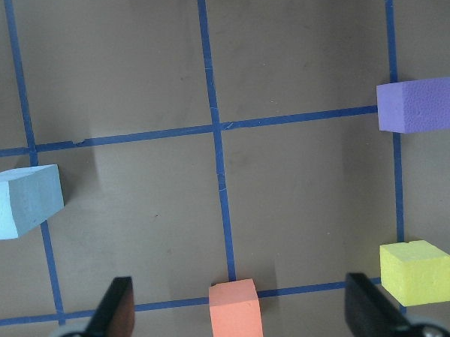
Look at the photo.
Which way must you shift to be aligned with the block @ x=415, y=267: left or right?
Right

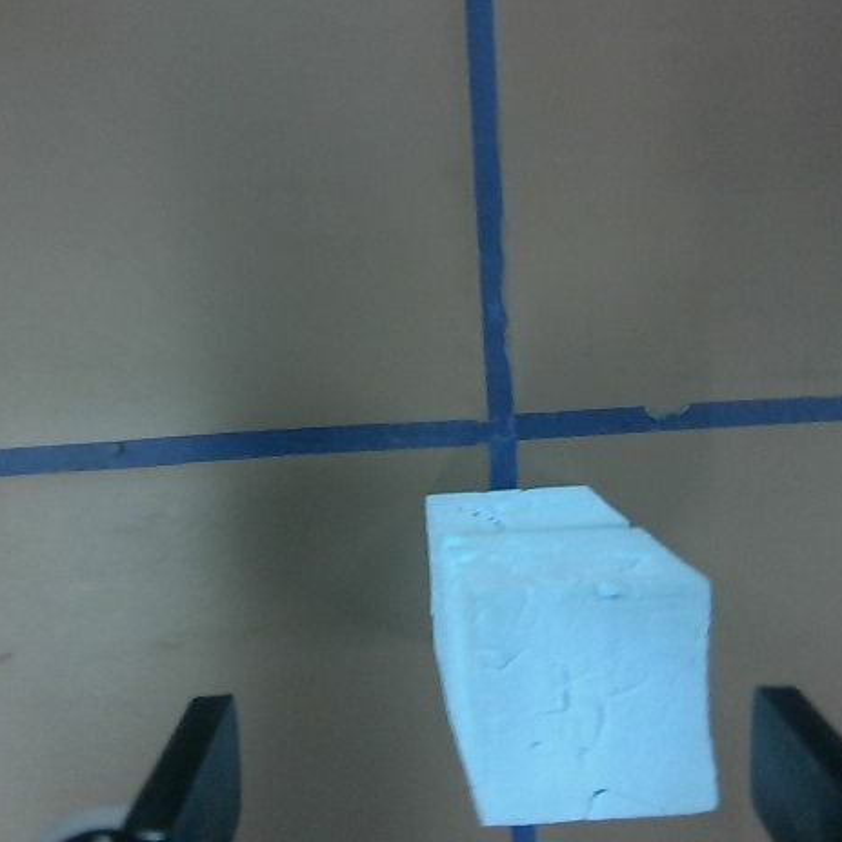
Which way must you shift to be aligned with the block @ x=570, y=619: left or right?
Right

